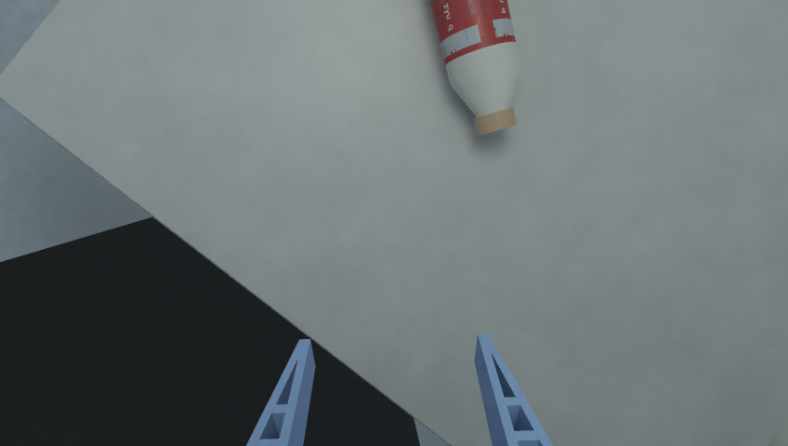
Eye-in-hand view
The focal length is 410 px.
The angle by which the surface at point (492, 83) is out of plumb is 64 degrees.
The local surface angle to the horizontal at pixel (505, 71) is 31 degrees.
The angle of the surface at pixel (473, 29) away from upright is 69 degrees.
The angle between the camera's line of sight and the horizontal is 79 degrees.
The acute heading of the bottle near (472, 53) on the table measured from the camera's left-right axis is 74 degrees.
